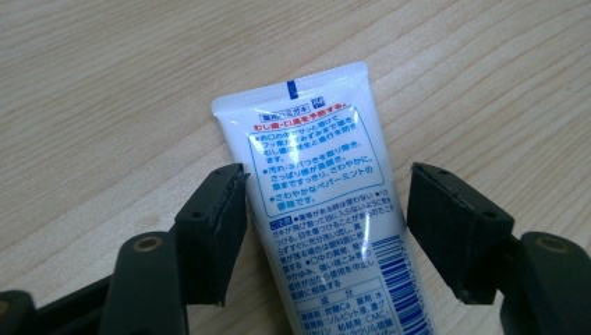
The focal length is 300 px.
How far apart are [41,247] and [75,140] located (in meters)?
0.041

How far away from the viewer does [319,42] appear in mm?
125

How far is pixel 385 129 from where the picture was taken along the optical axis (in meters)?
0.122

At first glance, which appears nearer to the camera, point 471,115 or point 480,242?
point 480,242

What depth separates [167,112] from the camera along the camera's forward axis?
0.117 meters

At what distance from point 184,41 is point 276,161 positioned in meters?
0.064

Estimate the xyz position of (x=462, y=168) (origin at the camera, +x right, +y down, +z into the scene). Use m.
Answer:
(0.068, 0.001, 0.122)

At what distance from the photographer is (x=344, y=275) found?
3.45 inches

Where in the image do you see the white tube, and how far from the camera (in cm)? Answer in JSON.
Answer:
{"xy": [321, 210], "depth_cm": 9.6}

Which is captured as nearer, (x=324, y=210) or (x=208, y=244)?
(x=208, y=244)

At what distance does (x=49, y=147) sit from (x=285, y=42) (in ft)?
0.326

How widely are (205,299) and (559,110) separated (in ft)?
0.513

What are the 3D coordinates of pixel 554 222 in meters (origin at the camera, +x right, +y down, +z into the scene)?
(0.106, 0.023, 0.122)

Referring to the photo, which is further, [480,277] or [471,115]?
[471,115]

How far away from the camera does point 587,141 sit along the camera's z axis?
0.127m

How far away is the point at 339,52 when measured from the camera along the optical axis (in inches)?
4.92

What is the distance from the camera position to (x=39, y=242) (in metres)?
0.108

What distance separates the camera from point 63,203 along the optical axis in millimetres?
110
